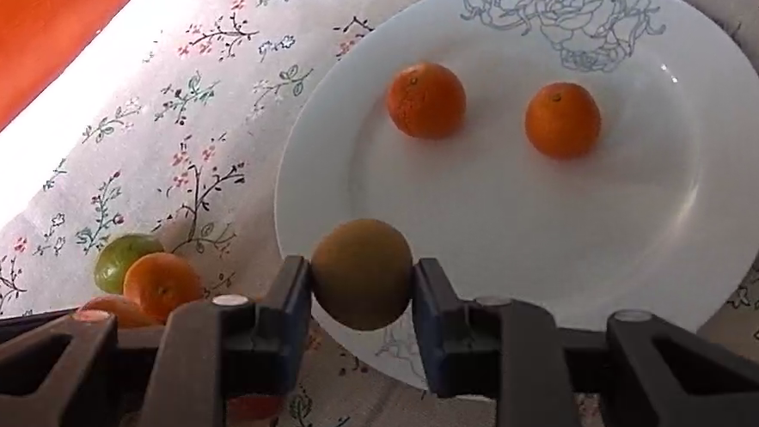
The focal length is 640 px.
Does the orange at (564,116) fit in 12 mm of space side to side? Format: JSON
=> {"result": false}
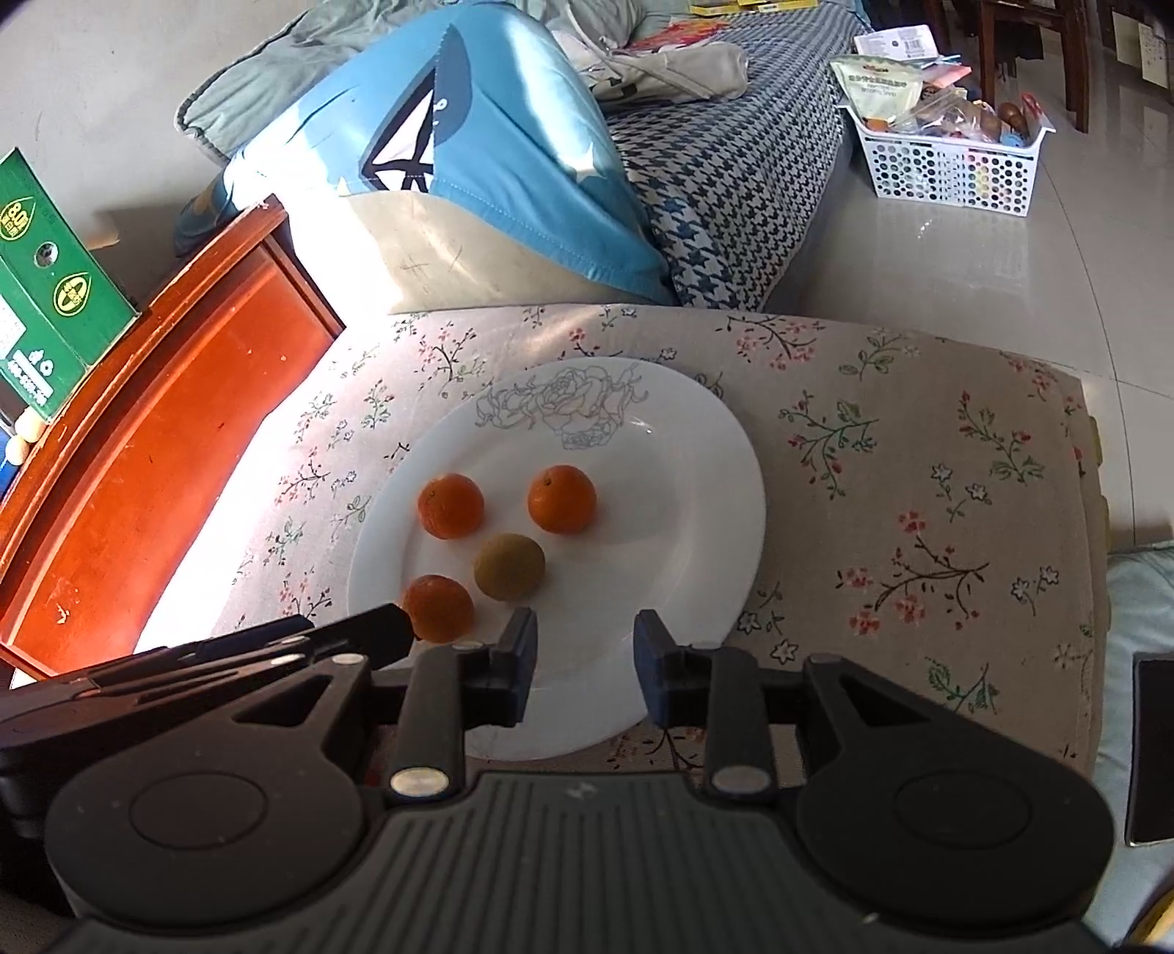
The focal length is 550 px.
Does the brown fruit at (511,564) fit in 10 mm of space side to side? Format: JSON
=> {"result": false}
